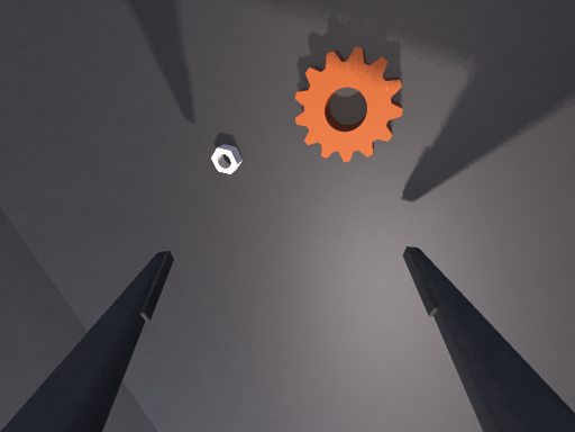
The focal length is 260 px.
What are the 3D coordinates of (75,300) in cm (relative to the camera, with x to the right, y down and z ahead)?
(-24.6, 9.9, 30.4)

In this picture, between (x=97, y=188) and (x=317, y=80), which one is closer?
(x=317, y=80)

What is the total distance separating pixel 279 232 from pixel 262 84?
0.263 ft

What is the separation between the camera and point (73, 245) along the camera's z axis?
24.1 cm

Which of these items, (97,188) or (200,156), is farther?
(97,188)

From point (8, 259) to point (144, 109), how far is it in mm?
467

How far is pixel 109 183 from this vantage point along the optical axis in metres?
0.182

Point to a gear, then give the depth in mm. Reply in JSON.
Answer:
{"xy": [348, 78], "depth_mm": 95}

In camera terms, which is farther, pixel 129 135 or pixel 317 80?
pixel 129 135

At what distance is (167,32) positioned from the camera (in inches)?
4.63

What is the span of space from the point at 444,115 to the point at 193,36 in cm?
11.1

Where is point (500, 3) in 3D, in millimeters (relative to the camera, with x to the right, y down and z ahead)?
(67, -67, 83)

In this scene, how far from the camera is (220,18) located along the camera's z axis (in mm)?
108

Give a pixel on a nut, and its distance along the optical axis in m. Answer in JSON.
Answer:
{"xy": [221, 161], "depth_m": 0.141}

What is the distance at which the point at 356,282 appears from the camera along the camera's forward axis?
0.525 ft

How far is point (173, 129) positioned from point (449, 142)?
0.135 m

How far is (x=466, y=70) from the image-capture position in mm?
93

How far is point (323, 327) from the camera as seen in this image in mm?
192

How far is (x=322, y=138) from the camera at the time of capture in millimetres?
109
